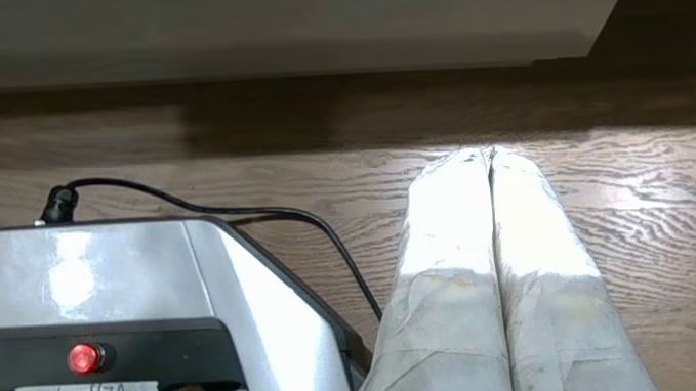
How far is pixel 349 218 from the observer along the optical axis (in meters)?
0.85

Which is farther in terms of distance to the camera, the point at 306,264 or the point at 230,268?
the point at 306,264

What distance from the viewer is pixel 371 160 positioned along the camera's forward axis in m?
0.86

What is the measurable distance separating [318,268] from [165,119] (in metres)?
0.29

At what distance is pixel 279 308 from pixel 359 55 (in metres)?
0.35

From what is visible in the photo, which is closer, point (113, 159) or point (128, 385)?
point (128, 385)

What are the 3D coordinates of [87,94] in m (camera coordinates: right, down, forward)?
(-0.347, -0.136, 0.936)

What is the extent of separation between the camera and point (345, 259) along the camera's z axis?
0.84m

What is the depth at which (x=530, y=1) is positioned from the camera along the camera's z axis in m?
0.66

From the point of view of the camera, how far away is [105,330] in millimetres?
616

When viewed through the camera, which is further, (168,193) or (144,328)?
(168,193)

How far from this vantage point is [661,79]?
81.5 cm

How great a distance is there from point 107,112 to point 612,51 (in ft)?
2.23

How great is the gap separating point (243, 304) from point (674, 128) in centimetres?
58.4

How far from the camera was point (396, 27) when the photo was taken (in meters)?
0.73

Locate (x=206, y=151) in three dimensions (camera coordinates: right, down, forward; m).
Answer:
(-0.183, -0.057, 0.898)

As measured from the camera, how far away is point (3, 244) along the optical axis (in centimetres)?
64.4

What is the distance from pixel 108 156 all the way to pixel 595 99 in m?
0.65

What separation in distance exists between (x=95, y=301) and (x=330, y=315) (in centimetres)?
21.1

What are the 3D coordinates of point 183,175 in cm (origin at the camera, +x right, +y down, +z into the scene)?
(-21.2, -2.6, 89.8)

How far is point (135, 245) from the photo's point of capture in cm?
61.9
